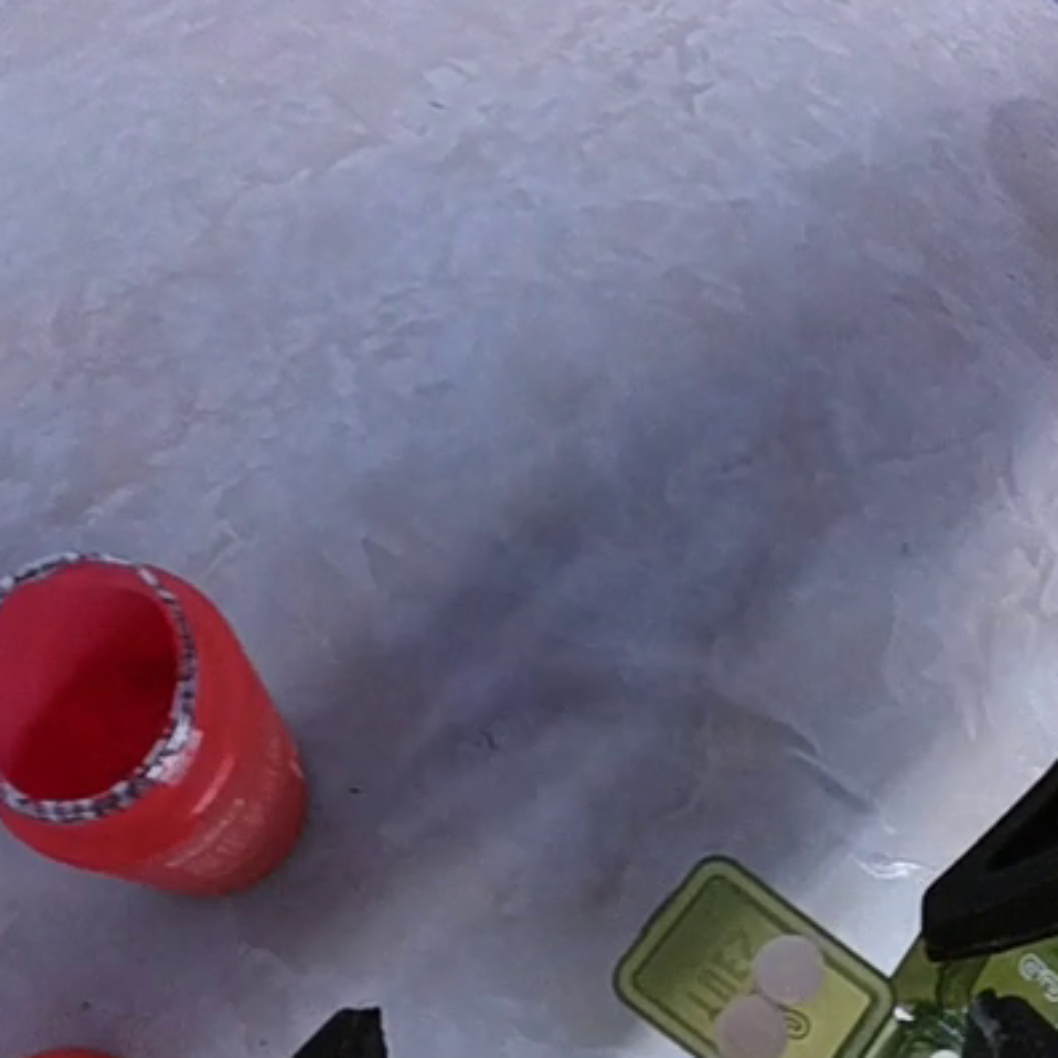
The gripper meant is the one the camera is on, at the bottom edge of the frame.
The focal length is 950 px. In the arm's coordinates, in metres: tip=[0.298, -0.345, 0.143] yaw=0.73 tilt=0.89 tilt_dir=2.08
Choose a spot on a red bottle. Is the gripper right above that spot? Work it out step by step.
Red bottle: at (121, 730)
Where the gripper would land: (536, 1009)
Error right in the image ~ -0.086 m
Error up in the image ~ 0.048 m
Image right, in the arm's axes = (cos(yaw), sin(yaw)) = (cos(0.73), sin(0.73)) = (0.745, 0.667)
Image up, in the arm's axes = (-sin(yaw), cos(yaw)) = (-0.667, 0.745)
Move = error right * image right + error up * image up = -0.086 * (0.745, 0.667) + 0.048 * (-0.667, 0.745) = (-0.096, -0.022) m
Target = tip + move = (0.298, -0.345) + (-0.096, -0.022) = (0.202, -0.367) m
Length of the move = sqrt((-0.096)**2 + (-0.022)**2) = 0.098 m
Lined up (within 0.02 m)? 0.098 >= 0.02, so no
